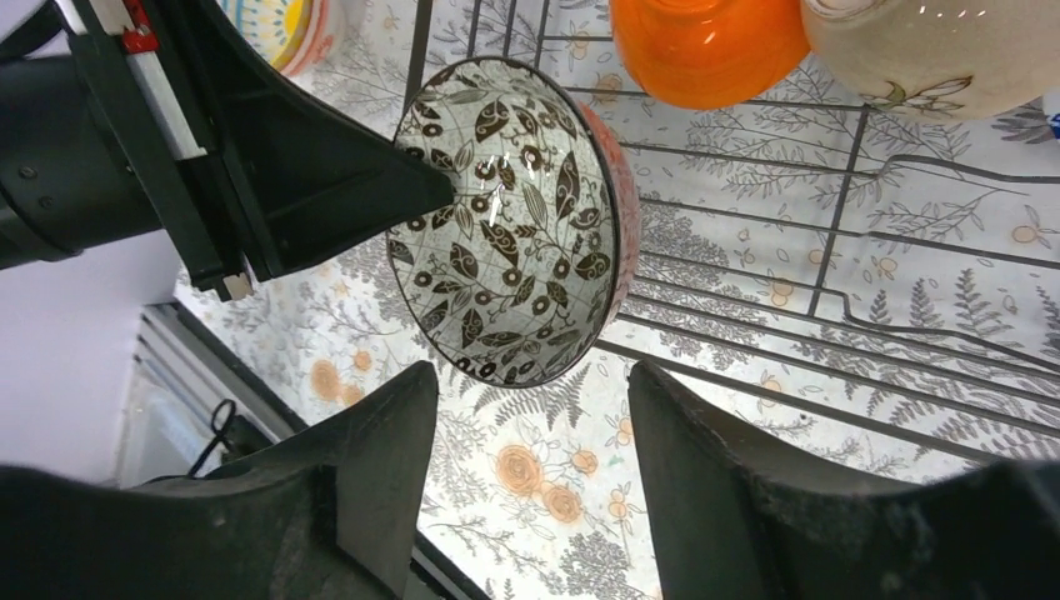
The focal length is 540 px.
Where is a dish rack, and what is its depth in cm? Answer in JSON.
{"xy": [933, 359], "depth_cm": 27.7}
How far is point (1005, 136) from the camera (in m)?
0.26
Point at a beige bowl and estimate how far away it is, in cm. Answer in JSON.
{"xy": [940, 59], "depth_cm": 18.2}
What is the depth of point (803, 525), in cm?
5.2
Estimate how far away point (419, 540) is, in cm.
46.8
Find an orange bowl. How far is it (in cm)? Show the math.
Location: (708, 50)
Edge pixels: (620, 55), (805, 55)
Size in the image = 805 - 620 = 185 px
Actual size: about 9.2 cm
Depth = focal length * actual size / size in the image = 540 * 9.2 / 185 = 26.9 cm
